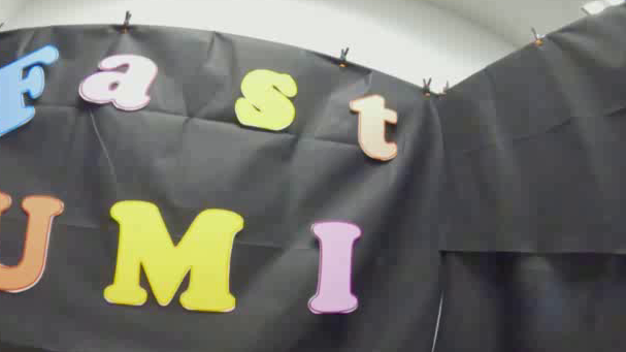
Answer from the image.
The distance from the camera to point 24,104 is 74.3 cm.
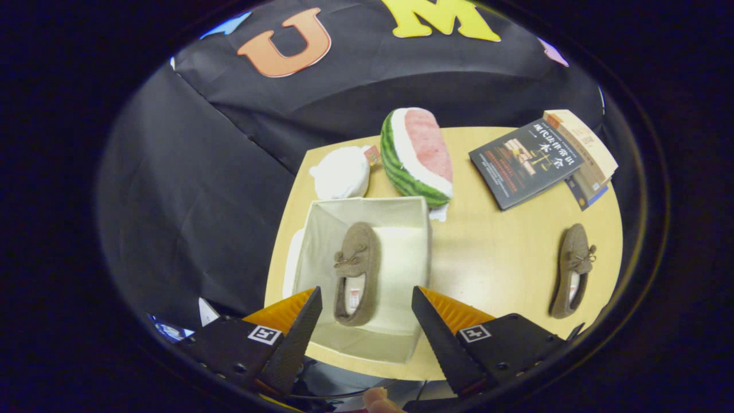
The distance from the camera to point 254,327 is 6.2 cm.
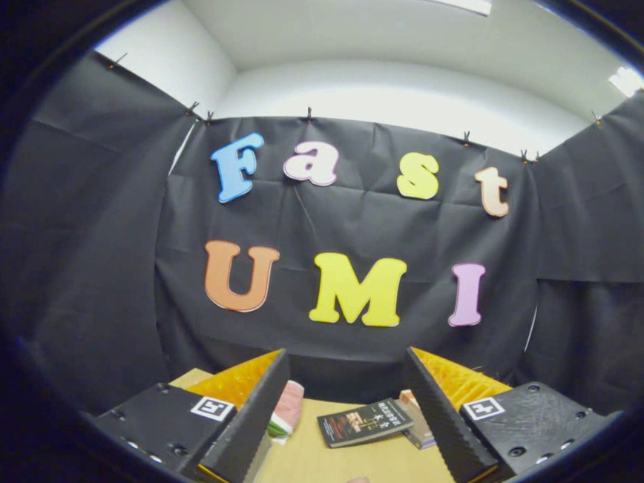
The distance from the camera to point 478,222 is 87.8 cm.
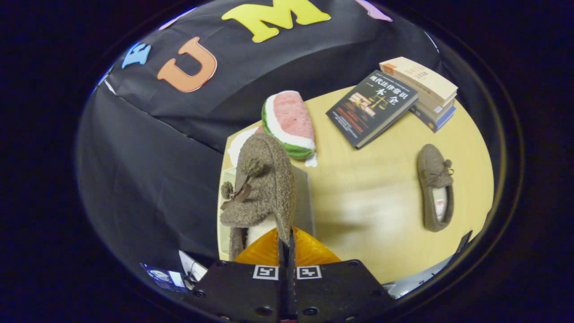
The distance from the camera to point 277,65 is 46.8 cm.
